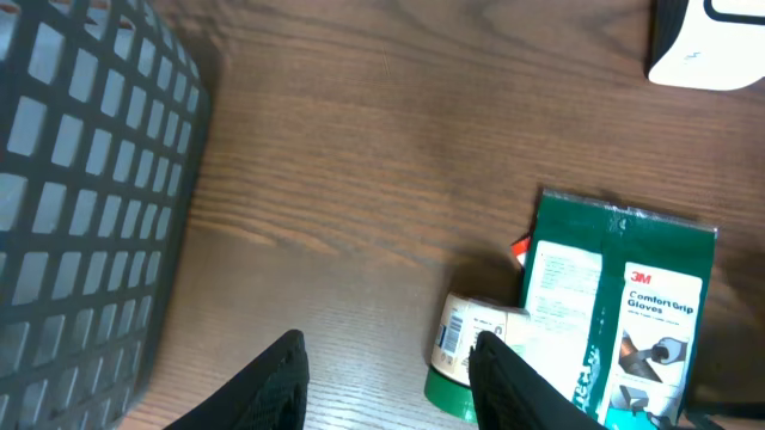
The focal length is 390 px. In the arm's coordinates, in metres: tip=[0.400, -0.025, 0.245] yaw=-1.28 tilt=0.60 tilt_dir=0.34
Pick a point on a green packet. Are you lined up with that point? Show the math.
Green packet: pixel (619, 260)
Going straight down, the gripper lands at: (393, 293)
Offset right in the image ≈ 0.184 m
Offset up in the image ≈ 0.028 m
Image right, in the arm's axes = (cos(yaw), sin(yaw)) = (cos(-1.28), sin(-1.28)) = (0.287, -0.958)
Image up, in the arm's axes = (-sin(yaw), cos(yaw)) = (0.958, 0.287)
Move = offset right · image right + offset up · image up = 0.184 · (0.287, -0.958) + 0.028 · (0.958, 0.287) = (0.080, -0.168) m
Target = tip + move = (0.400, -0.025) + (0.080, -0.168) = (0.480, -0.193) m
Distance to move = √(0.080² + (-0.168)²) = 0.186 m
Lined up (within 0.02 m)? 0.186 ≥ 0.02, so no
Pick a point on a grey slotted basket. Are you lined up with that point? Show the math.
Grey slotted basket: pixel (104, 102)
Going straight down, the gripper lands at: (393, 293)
Offset right in the image ≈ -0.166 m
Offset up in the image ≈ 0.115 m
Image right, in the arm's axes = (cos(yaw), sin(yaw)) = (cos(-1.28), sin(-1.28)) = (0.287, -0.958)
Image up, in the arm's axes = (-sin(yaw), cos(yaw)) = (0.958, 0.287)
Move = offset right · image right + offset up · image up = -0.166 · (0.287, -0.958) + 0.115 · (0.958, 0.287) = (0.063, 0.192) m
Target = tip + move = (0.400, -0.025) + (0.063, 0.192) = (0.463, 0.167) m
Distance to move = √(0.063² + 0.192²) = 0.202 m
Lined up (within 0.02 m)? 0.202 ≥ 0.02, so no
